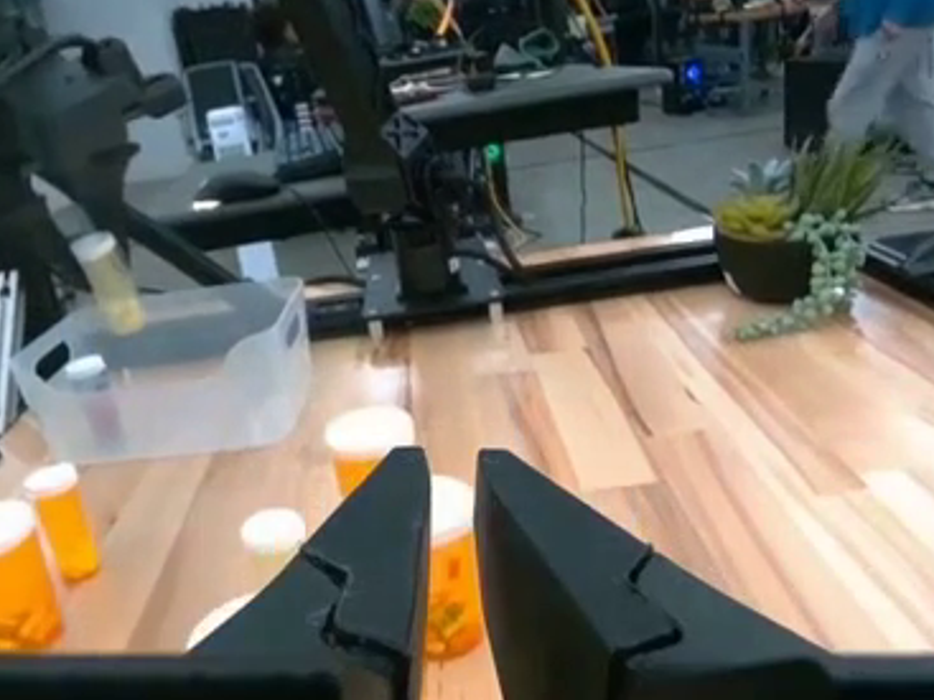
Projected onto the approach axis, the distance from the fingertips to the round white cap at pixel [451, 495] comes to 0.209 m.
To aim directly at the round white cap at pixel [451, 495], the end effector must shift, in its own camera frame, down.
